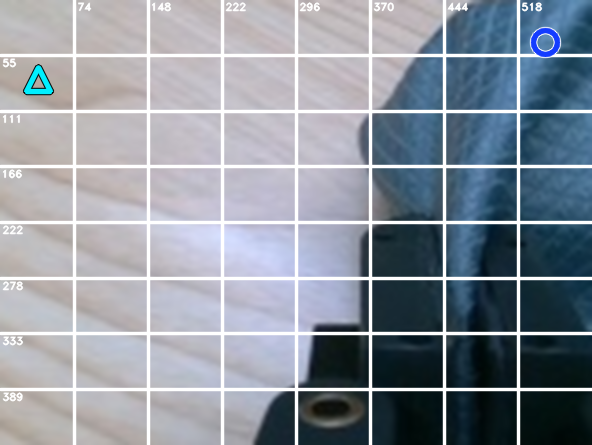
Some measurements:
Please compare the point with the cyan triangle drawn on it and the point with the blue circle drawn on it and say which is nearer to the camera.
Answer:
The point with the blue circle drawn on it.
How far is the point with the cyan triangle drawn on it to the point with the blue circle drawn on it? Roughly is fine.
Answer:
About 4 inches.
